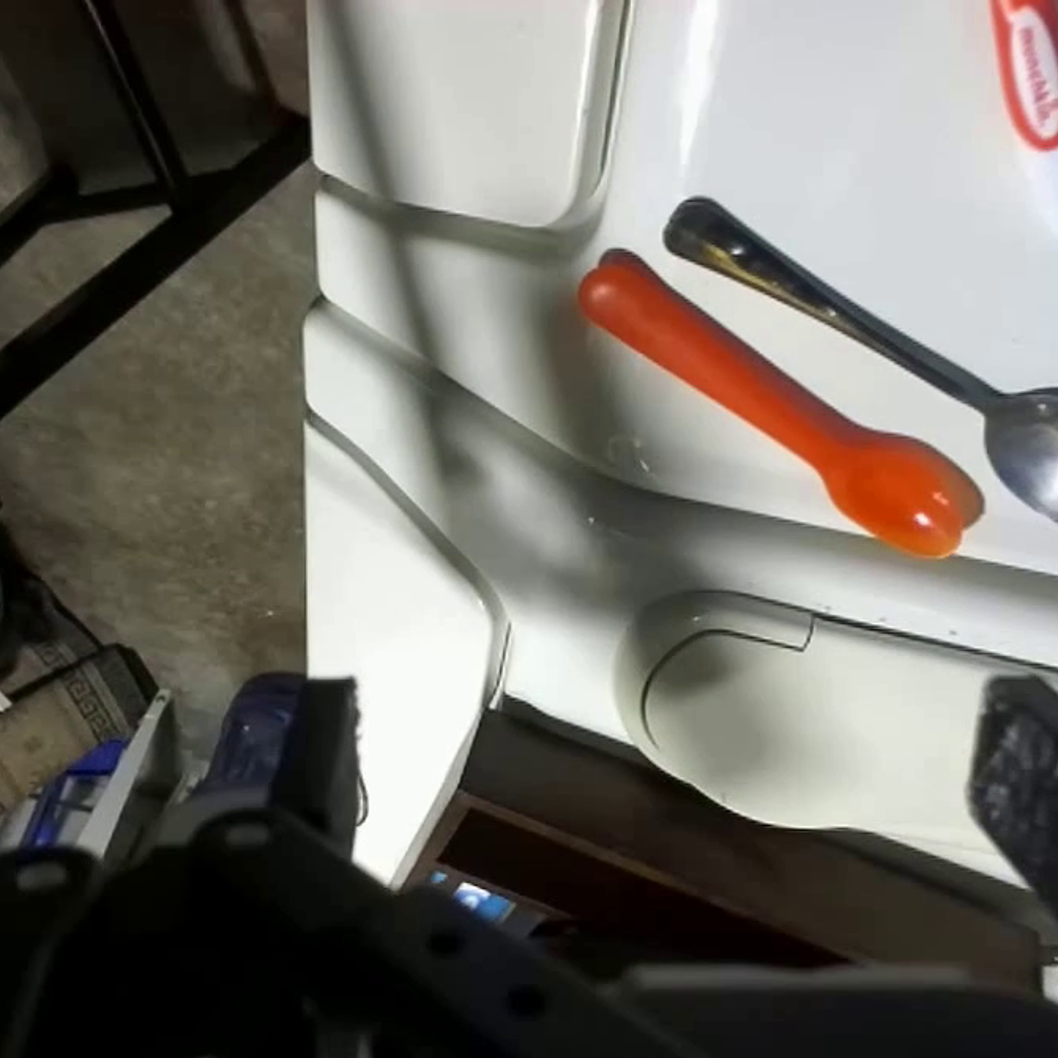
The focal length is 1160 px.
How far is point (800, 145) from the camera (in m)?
0.337
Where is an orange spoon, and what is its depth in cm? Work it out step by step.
Position in the image: (896, 486)
Endpoints: (580, 283), (963, 531)
Size in the image = √((963 − 580)² + (531 − 283)²) = 456 px
Actual size ≈ 15.8 cm
Distance from the camera = focal length × actual size / size in the image = 1160 × 15.8 / 456 = 40.2 cm
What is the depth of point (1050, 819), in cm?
14.0
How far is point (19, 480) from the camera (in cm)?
200.3
